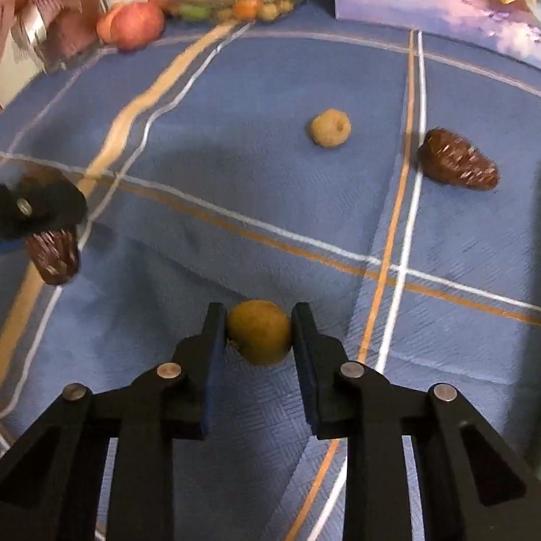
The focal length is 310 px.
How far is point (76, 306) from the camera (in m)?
0.166
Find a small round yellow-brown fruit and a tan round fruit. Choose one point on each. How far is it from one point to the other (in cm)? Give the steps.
Small round yellow-brown fruit: pixel (258, 330), depth ≈ 10.4 cm
Tan round fruit: pixel (330, 128), depth ≈ 18.2 cm
Offset across the image ≈ 10.8 cm
Depth offset = 18.2 − 10.4 = 7.8 cm
Distance = √(offset across the image² + depth offset²) = √(10.8² + 7.8²) = 13.3 cm
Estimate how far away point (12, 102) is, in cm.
39.6
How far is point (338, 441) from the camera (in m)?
0.109
